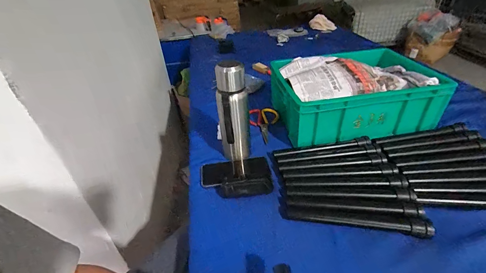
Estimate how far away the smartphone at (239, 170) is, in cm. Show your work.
Edges: (200, 177), (268, 166)
Actual span across the line of sight ≈ 16.8 cm
Span in pixels = √((268 - 200)² + (177 - 166)²) = 69 px
Focal length ≈ 250 px
Depth = focal length · actual span / span in pixels = 250 · 16.8 / 69 = 60.9 cm
